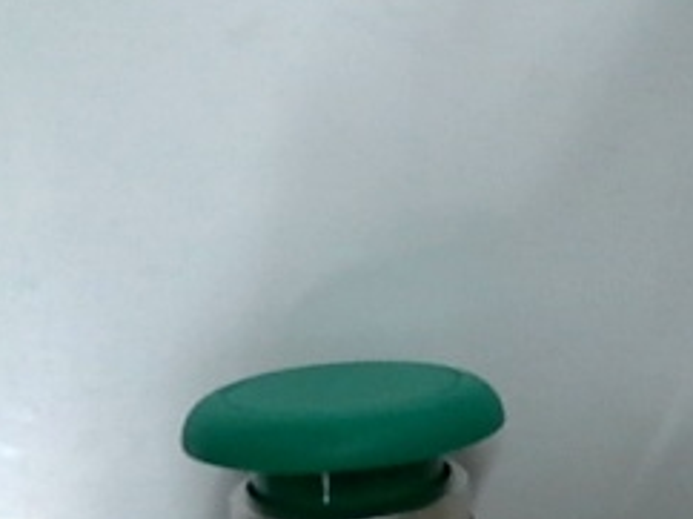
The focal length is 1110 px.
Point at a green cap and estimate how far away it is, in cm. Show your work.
Pixel: (345, 440)
Edges: (184, 441), (473, 441)
Span in pixels = 473 - 184 = 289 px
Real span ≈ 3.4 cm
Depth = focal length * real span / span in pixels = 1110 * 3.4 / 289 = 13.1 cm
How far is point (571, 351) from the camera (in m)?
0.161
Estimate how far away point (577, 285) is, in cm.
15.9
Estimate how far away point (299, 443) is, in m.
0.126
